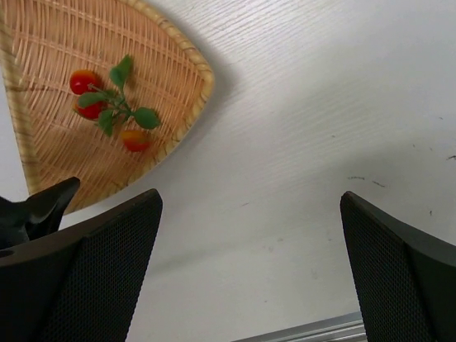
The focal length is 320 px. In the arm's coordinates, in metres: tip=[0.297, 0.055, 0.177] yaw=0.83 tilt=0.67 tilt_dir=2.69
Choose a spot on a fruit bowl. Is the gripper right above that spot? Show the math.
Fruit bowl: at (64, 25)
Spot straight below the gripper: (295, 137)
Offset right in the picture ≈ -0.225 m
Offset up in the picture ≈ 0.102 m
Picture right, in the arm's axes = (cos(yaw), sin(yaw)) = (cos(0.83), sin(0.83)) = (0.675, 0.738)
Picture up, in the arm's axes = (-sin(yaw), cos(yaw)) = (-0.738, 0.675)
Move = offset right · picture right + offset up · picture up = -0.225 · (0.675, 0.738) + 0.102 · (-0.738, 0.675) = (-0.227, -0.097) m
Goal = tip + move = (0.297, 0.055) + (-0.227, -0.097) = (0.070, -0.042) m
Length of the move = √((-0.227)² + (-0.097)²) = 0.247 m
Lined up (within 0.02 m)? 0.247 ≥ 0.02, so no
